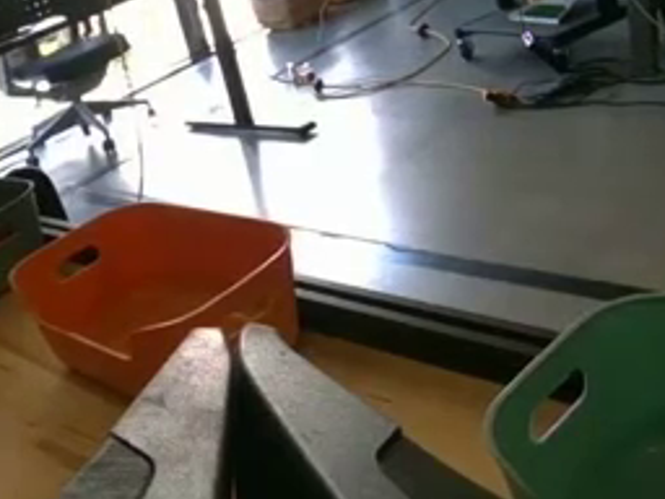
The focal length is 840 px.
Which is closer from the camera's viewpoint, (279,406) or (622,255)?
(279,406)

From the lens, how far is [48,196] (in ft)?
2.397

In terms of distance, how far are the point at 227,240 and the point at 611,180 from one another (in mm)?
2199

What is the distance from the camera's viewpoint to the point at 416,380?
394 millimetres

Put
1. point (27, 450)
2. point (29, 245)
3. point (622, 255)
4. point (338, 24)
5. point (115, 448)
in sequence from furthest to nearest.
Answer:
point (338, 24) → point (622, 255) → point (29, 245) → point (27, 450) → point (115, 448)

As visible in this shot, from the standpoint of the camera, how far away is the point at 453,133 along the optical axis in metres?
3.052

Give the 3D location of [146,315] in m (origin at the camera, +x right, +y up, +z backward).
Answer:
(-0.111, -0.039, -0.490)

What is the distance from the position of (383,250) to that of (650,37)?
1.430m

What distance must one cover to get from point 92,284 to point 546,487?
29.4cm

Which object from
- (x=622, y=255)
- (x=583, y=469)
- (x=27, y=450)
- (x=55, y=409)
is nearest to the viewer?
(x=583, y=469)

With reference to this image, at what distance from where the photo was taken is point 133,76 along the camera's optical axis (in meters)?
4.091

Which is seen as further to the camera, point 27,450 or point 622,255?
point 622,255

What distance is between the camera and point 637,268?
2069mm

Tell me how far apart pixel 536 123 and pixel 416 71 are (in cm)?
87.4

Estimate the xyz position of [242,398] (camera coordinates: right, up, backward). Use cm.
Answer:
(-0.9, -1.5, -8.5)

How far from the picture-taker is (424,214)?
255.6 centimetres

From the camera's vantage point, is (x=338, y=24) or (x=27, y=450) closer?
(x=27, y=450)

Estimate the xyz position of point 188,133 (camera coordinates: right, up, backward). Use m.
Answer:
(-0.654, 0.520, -3.724)

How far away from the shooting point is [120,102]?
3667mm

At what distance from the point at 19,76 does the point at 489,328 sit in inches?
133.67

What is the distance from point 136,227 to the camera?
498 millimetres

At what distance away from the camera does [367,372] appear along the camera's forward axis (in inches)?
16.02

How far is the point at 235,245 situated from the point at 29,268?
120 millimetres
